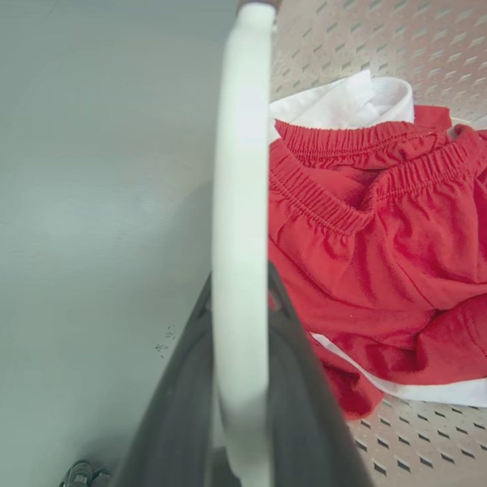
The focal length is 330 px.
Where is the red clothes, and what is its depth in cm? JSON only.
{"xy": [402, 243], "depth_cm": 19.1}
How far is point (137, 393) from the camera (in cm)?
23.0
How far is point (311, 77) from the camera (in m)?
0.184
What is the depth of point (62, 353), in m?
0.216
